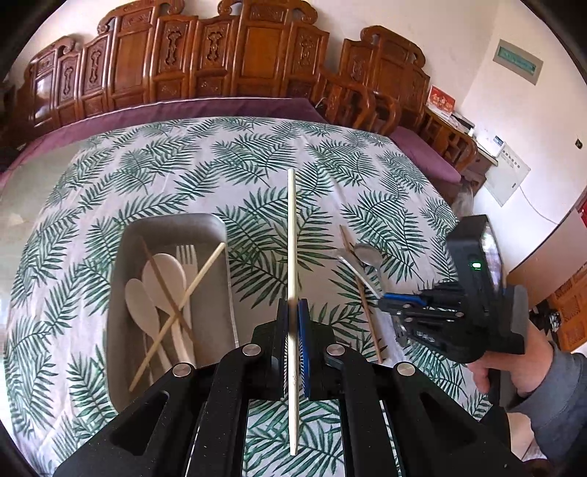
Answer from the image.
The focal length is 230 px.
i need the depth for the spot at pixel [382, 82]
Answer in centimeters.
The distance between the lens and the spot at pixel [382, 82] is 103.8 cm.

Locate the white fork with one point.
[186, 257]

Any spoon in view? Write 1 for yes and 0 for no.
1

